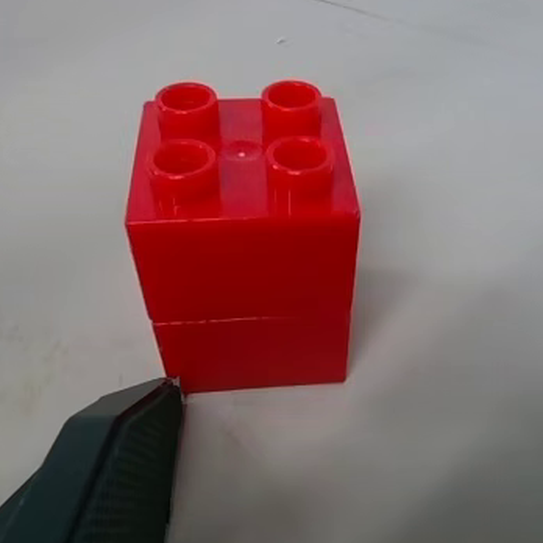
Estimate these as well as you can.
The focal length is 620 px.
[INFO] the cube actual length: 5cm
